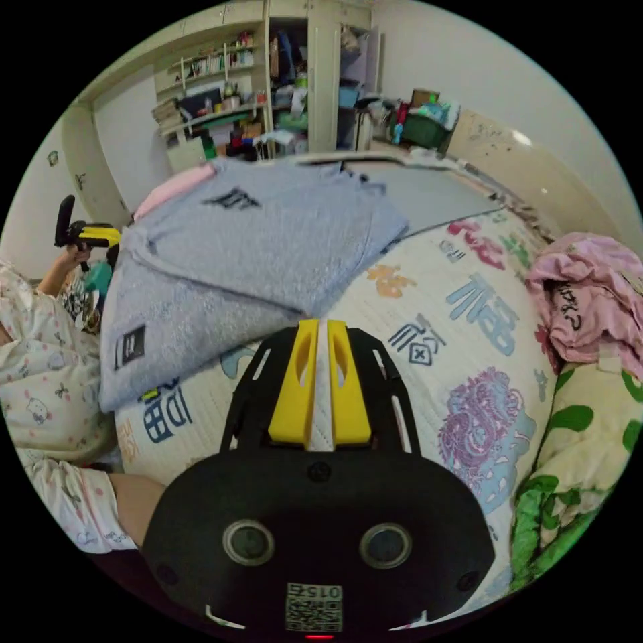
[INFO] measured depth of point x=242, y=184 (centimetres): 43.0
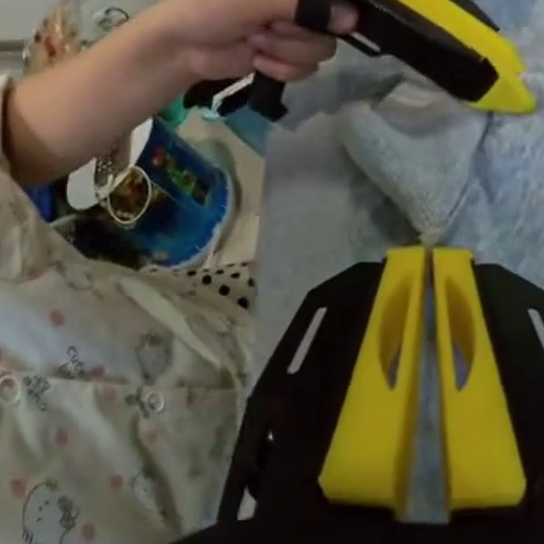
[INFO] measured depth of point x=540, y=53 (centimetres): 19.2
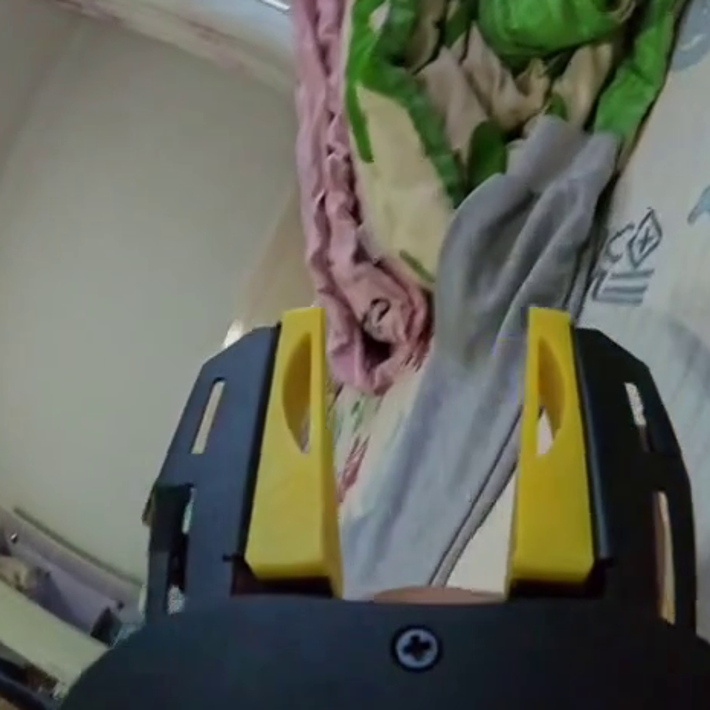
[INFO] measured depth of point x=177, y=179 (centimetres): 210.3
